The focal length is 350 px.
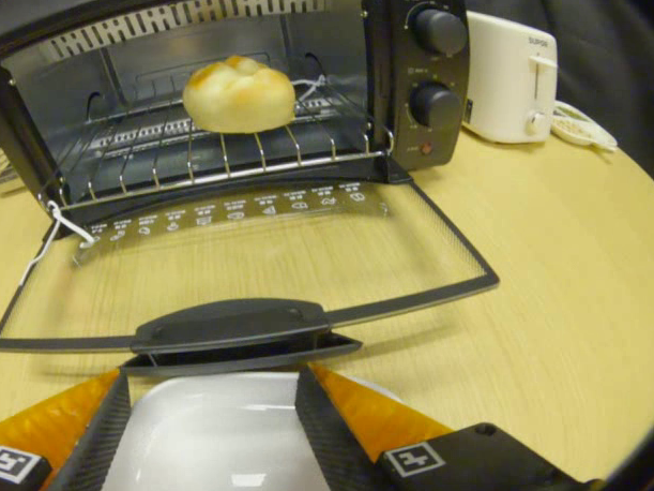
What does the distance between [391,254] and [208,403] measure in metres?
0.147

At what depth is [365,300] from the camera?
0.196 metres

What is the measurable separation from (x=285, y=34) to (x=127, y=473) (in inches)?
17.68

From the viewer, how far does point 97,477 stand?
69 millimetres

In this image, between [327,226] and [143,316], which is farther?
[327,226]

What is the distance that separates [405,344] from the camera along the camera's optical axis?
177mm

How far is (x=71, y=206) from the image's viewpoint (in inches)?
7.60

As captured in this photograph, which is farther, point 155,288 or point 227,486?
point 155,288

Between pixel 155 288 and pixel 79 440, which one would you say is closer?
pixel 79 440

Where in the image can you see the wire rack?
(213,150)

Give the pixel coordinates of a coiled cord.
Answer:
(582, 129)

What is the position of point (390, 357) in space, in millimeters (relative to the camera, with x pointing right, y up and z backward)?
(36, -64, -171)

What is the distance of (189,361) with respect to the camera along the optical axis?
5.14 inches

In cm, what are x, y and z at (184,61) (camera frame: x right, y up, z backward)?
(-13.6, 23.4, -31.1)

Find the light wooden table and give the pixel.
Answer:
(588, 279)

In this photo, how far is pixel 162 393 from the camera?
0.133m

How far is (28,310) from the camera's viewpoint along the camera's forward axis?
171mm

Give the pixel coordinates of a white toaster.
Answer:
[511, 77]

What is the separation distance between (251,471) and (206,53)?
413 millimetres

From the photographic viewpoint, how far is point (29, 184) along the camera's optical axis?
17.4 centimetres

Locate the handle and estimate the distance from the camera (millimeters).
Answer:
(232, 327), 128 millimeters

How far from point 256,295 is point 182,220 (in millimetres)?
98

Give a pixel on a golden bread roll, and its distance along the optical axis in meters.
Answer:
(239,95), 0.206 meters
